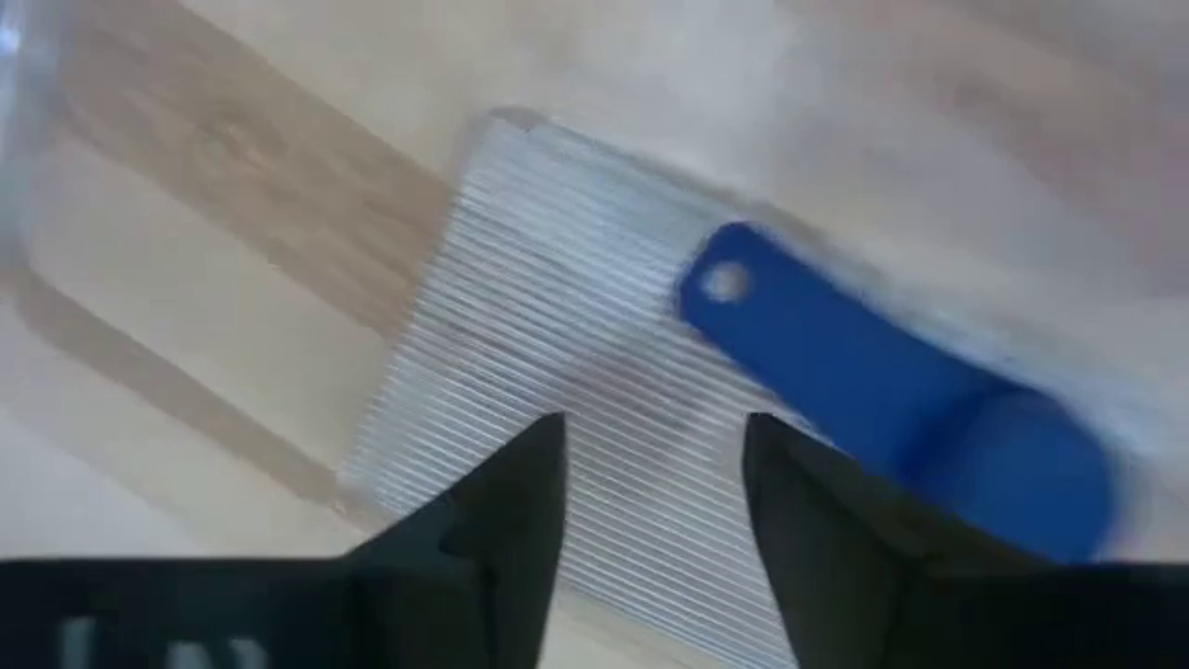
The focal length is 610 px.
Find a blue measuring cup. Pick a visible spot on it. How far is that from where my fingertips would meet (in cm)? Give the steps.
Where the fingertips would meet: pixel (660, 441), depth ≈ 10.9 cm
Blue measuring cup: pixel (892, 400), depth ≈ 15.8 cm
Forward = object depth − fingertip depth = 15.8 − 10.9 = 4.9 cm
Right of the fingertips ≈ 6.6 cm
Down from the fingertips ≈ -0.2 cm
Straight-line distance = √(forward² + right² + down²) = √(4.9² + 6.6² + (-0.2)²) = 8.2 cm
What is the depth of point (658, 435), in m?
0.170
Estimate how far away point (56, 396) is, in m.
0.183
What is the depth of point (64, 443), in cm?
18.6
